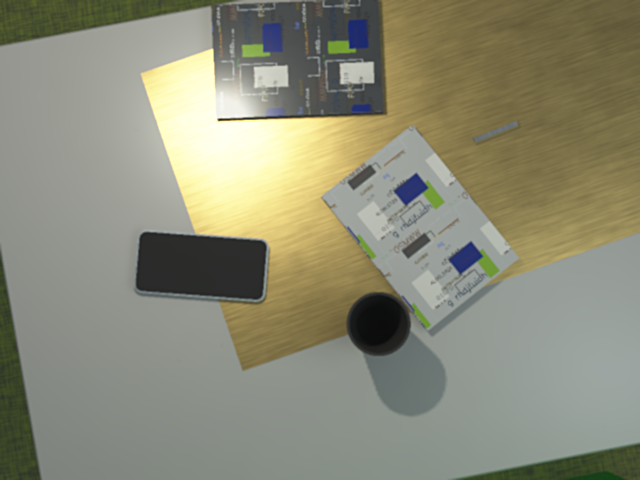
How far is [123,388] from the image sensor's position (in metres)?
1.531

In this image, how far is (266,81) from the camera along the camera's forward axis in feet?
5.056

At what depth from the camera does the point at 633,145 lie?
5.088 ft

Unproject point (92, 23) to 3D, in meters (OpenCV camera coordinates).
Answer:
(-0.413, -0.393, 2.520)

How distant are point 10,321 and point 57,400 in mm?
986

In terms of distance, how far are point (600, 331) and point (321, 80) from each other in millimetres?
415

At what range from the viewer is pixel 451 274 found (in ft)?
5.009

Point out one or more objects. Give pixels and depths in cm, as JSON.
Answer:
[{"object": "cup", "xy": [378, 324], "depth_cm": 153.2}]

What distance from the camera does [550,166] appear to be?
154.9cm

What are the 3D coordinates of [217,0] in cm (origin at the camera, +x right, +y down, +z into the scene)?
(-18.6, -43.5, 252.3)

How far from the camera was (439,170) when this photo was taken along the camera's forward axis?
153.5 centimetres

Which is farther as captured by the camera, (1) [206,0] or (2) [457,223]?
(1) [206,0]

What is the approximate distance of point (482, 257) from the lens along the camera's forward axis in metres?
1.528

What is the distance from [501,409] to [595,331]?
0.444 feet

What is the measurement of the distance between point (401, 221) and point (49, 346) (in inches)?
16.23

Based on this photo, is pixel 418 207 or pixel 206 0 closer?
pixel 418 207

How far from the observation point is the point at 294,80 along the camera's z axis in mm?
1541
